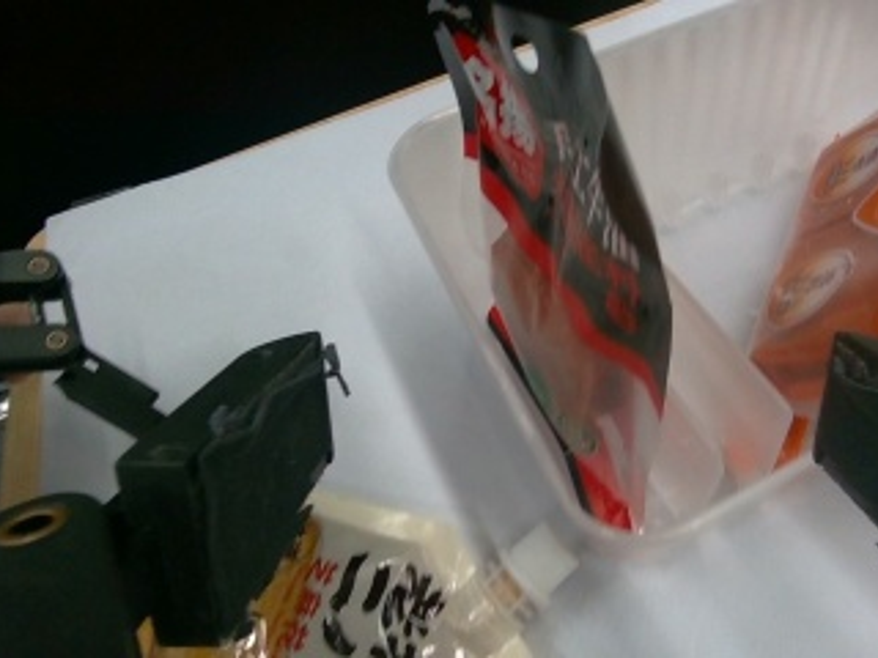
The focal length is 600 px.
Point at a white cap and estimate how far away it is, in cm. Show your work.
Pixel: (539, 560)
Edge pixels: (518, 586), (561, 544)
Size in pixels = sqrt((561 - 518)**2 + (586 - 544)**2) = 60 px
Real size ~ 1.7 cm
Depth = focal length * real size / size in pixels = 600 * 1.7 / 60 = 17.0 cm
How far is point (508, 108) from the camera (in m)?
0.136
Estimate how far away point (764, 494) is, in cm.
20.2
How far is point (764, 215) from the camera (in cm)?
28.0
